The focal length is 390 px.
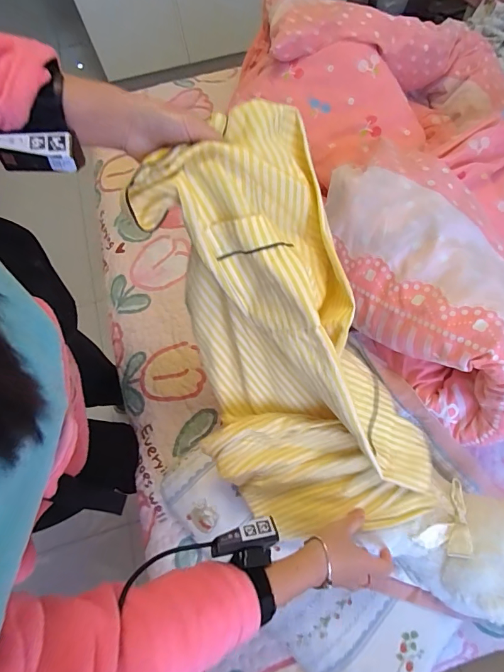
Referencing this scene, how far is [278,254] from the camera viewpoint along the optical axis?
39.9 centimetres

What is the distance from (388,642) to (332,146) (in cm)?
86.6

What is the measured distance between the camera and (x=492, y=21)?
1.034 metres

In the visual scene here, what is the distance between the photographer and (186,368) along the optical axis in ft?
2.710

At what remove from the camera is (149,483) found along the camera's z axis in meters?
0.757

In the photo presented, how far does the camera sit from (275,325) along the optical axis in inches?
17.06

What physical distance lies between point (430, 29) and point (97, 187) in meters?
0.852

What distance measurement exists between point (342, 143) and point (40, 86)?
1.975ft

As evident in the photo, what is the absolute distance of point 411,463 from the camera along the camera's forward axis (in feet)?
1.713

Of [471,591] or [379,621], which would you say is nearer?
[471,591]

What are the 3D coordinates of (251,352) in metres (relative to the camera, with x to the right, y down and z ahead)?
(0.001, 0.022, 0.521)

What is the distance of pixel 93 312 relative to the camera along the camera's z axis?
59.34 inches

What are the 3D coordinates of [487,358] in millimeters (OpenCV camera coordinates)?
(293, 27, 471)

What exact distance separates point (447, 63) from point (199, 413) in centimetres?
95.4

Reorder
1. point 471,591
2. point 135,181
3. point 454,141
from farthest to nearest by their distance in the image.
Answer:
point 454,141, point 471,591, point 135,181

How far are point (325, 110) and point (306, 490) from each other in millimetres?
729

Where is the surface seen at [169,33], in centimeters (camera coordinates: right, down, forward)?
(-35.6, -133.2, 173.3)

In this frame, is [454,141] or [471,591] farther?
[454,141]

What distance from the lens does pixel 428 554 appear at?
523 mm

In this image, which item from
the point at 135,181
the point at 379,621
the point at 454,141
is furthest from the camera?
the point at 454,141

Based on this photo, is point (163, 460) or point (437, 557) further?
point (163, 460)

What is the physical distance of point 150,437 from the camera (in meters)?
0.783

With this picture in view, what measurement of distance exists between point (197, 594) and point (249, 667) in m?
0.389
